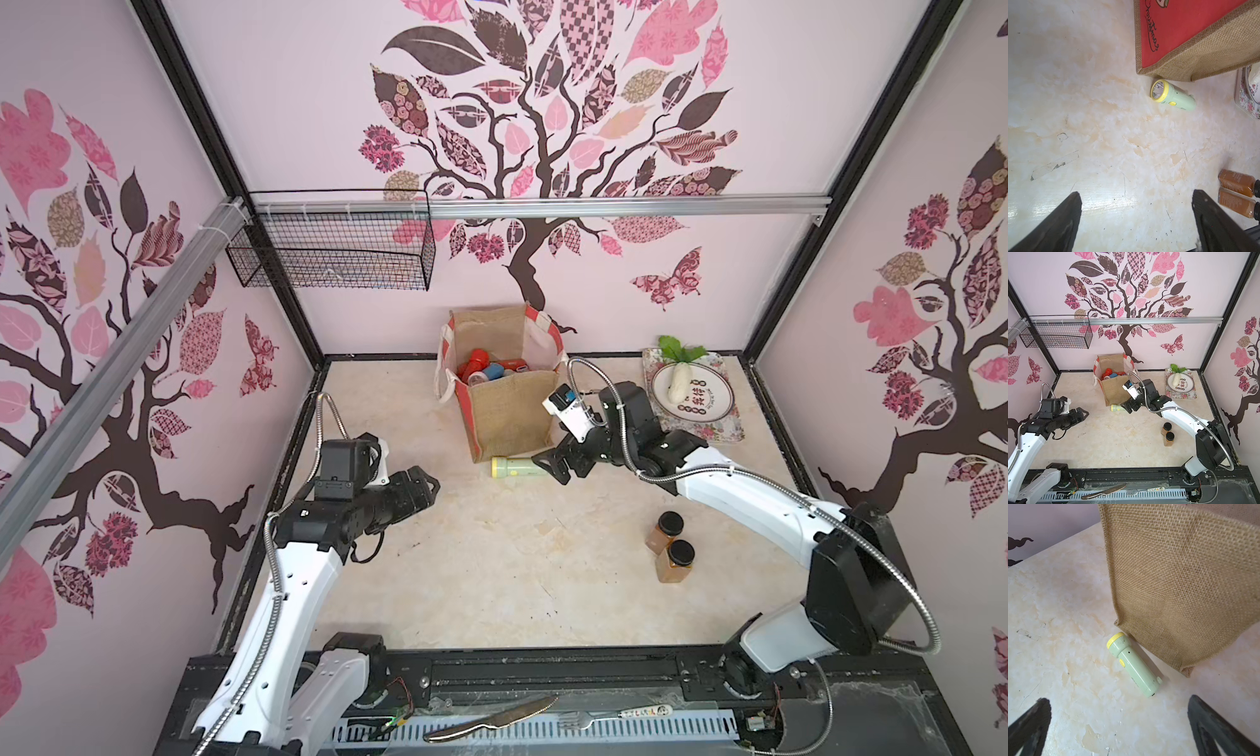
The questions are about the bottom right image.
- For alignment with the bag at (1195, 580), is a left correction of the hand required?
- Nope.
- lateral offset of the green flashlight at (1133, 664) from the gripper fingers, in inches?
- It's 1.0 in to the right.
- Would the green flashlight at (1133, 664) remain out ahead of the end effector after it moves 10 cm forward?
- Yep.
